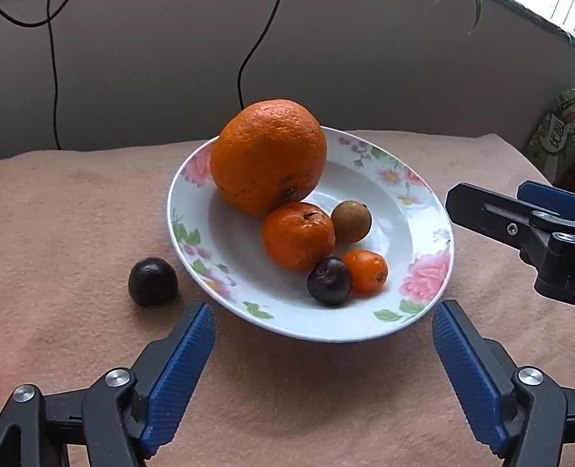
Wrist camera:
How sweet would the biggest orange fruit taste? I can't tell how sweet it is from a photo.
Which sits further from the lens, the dark plum at x=329, y=281 or the brown fruit at x=349, y=221? The brown fruit is the more distant one.
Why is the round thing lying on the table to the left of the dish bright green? It isn't bright green; it is very dark, almost black.
what is distance of pixel x=463, y=256 to the camera Close to 0.249 metres.
Need to know if the flowered white plate at x=423, y=231 is further from the camera than the kumquat at x=367, y=270. Return a boolean. true
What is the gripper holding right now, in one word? Nothing.
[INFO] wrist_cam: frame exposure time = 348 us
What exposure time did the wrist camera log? The wrist camera logged an exposure time of 348 us.
